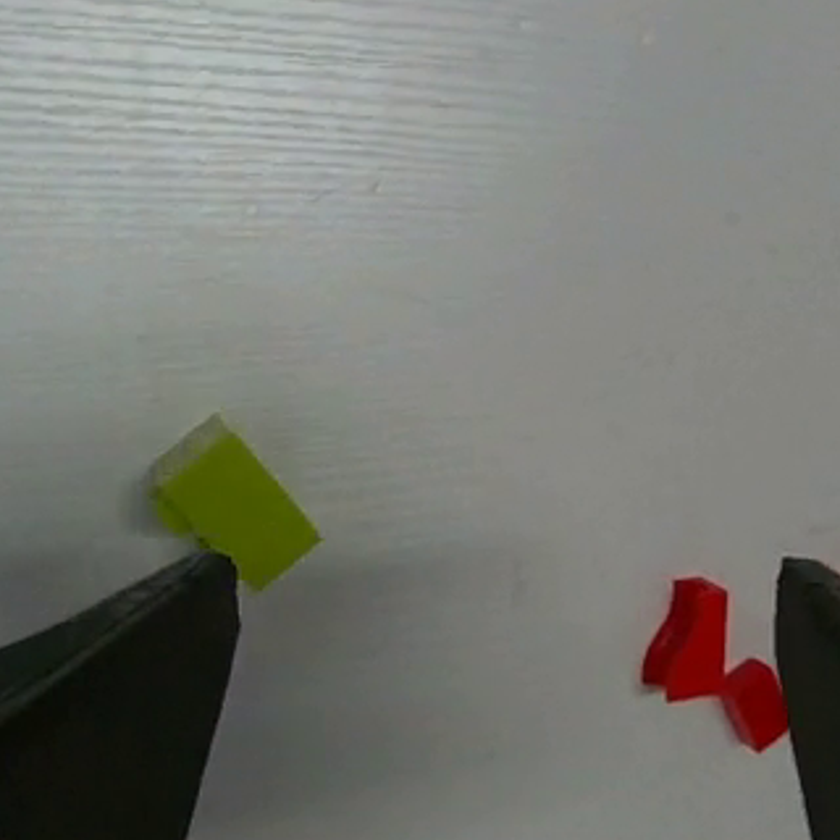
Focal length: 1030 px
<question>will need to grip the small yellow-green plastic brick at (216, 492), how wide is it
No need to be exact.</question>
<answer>20 mm.</answer>
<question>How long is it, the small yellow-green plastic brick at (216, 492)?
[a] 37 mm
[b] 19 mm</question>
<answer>a</answer>
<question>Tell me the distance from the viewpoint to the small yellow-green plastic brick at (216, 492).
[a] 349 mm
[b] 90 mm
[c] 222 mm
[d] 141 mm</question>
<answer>c</answer>
